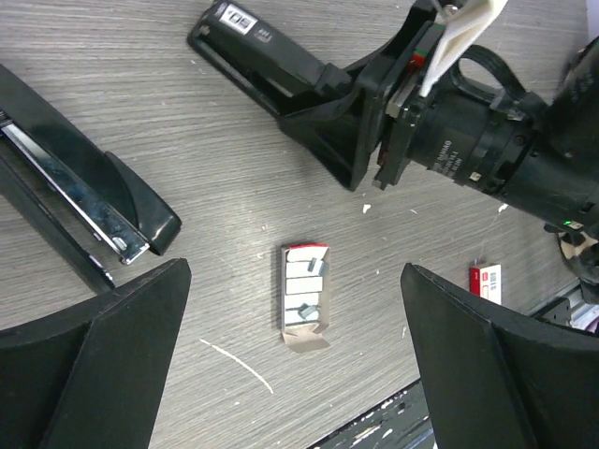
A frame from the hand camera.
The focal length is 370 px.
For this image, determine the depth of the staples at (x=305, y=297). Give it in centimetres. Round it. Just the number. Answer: 30
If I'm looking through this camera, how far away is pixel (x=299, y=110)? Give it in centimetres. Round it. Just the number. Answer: 26
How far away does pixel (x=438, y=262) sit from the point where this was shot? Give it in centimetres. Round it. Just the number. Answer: 40
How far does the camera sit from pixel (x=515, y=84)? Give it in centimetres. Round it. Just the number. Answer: 21
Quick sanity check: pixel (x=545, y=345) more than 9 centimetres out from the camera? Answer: No.
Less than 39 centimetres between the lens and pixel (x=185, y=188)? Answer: Yes.
